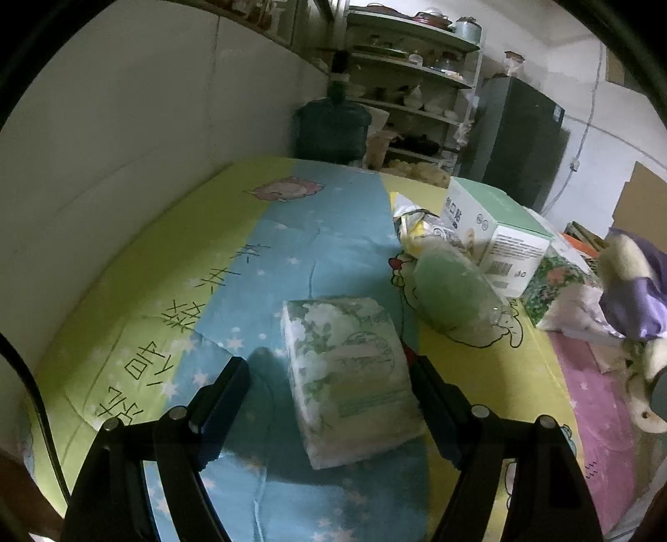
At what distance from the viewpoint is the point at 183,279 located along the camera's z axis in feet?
0.52

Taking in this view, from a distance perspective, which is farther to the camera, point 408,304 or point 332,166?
point 332,166

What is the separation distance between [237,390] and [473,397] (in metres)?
0.12

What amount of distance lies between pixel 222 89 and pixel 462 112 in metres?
1.92

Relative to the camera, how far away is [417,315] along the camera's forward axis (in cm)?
15.6

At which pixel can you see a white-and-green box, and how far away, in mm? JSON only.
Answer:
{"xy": [496, 233], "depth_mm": 138}

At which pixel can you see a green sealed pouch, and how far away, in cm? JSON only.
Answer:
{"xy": [455, 292], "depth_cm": 12.1}

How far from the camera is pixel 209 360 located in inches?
4.65

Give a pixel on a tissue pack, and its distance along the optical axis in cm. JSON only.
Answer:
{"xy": [348, 375], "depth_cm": 9.1}

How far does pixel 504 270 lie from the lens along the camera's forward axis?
15.5cm

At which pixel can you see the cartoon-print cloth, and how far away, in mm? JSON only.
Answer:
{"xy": [233, 267], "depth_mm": 171}

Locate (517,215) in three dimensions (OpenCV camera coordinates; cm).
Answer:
(14.1, -5.7, 14.9)

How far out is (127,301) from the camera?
0.14 metres

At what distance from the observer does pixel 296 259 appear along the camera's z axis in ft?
0.61

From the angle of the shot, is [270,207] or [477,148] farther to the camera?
[477,148]

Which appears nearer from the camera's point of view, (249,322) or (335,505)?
(335,505)

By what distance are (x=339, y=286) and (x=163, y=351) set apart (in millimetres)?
116

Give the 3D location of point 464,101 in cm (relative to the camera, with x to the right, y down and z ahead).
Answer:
(101.8, -144.9, 135.5)

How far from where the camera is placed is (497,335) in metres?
0.15

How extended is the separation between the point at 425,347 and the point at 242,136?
1.526 feet

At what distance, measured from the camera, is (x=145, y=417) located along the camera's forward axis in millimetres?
88
